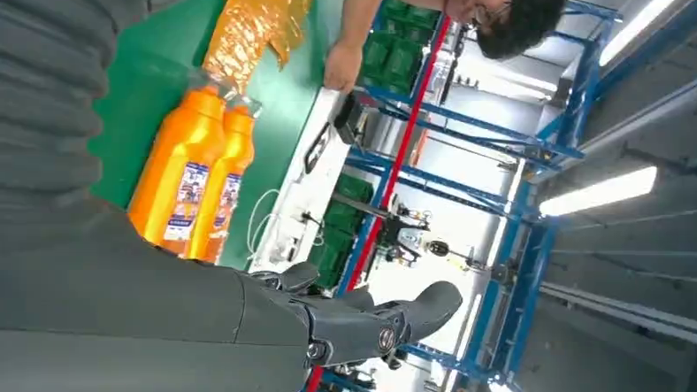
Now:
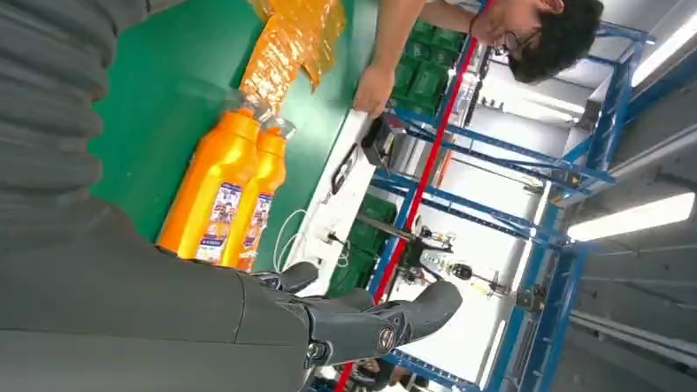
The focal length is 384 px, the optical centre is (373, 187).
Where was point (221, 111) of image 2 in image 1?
[184, 89]
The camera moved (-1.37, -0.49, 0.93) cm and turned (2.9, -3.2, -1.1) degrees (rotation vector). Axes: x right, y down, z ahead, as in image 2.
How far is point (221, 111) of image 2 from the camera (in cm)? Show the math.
In image 1: (184, 89)
Lens distortion: small
Without the rotation = (184, 89) rotated by (-2.9, 3.2, 1.1) degrees = (214, 108)
Parallax in x = 214 - 221 = -7 px, too small to triangulate
Estimated depth: about 50.3 cm
